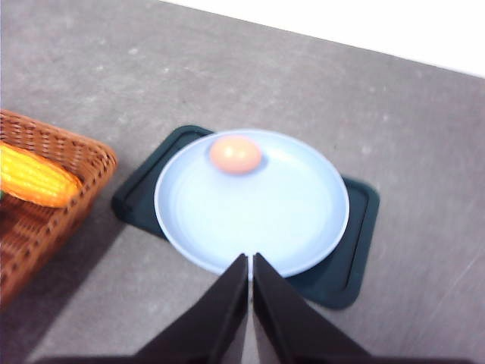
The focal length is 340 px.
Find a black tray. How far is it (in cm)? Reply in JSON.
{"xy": [332, 282], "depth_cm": 32.3}
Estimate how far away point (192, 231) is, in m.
0.343
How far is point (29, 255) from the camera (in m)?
0.264
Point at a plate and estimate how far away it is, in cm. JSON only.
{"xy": [283, 211], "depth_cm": 36.9}
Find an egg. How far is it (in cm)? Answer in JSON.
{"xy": [235, 155], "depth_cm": 37.1}
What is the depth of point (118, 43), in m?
0.596
